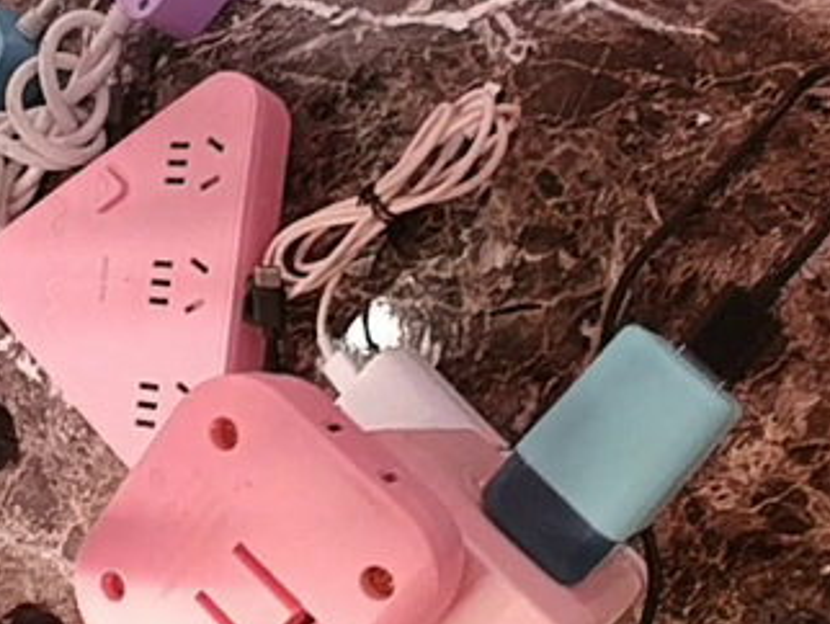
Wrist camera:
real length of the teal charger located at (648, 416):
4.5 centimeters.
